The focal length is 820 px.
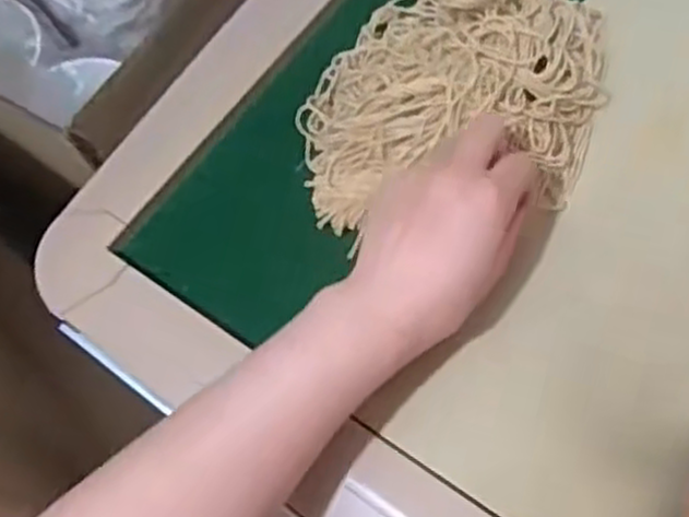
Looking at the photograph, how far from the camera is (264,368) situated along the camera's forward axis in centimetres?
36.7

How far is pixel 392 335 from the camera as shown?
1.242 feet

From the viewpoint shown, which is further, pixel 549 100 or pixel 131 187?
pixel 131 187

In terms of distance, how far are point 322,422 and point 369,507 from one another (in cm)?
8.6

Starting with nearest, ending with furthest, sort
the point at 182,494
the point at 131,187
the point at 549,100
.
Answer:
the point at 182,494
the point at 549,100
the point at 131,187

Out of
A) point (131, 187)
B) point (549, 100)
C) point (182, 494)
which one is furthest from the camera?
point (131, 187)

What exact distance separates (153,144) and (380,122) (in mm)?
153

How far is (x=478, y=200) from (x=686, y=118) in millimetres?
195

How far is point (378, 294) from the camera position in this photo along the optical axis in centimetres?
38.1

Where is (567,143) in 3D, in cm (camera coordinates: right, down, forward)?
(13.3, -6.8, 47.6)

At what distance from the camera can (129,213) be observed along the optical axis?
514 millimetres

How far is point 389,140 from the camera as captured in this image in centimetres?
47.6

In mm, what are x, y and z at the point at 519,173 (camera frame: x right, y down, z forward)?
(87, -42, 401)

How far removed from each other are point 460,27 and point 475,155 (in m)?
0.106

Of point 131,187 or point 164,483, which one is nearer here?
point 164,483

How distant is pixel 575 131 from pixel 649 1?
118 millimetres

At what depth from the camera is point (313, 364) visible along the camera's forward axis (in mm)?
369

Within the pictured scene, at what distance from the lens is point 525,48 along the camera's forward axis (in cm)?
47.1

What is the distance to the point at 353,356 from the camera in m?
0.374

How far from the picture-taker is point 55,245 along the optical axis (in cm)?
51.8

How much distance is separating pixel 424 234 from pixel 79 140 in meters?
0.366

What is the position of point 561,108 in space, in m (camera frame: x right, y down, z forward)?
(0.129, -0.088, 0.475)
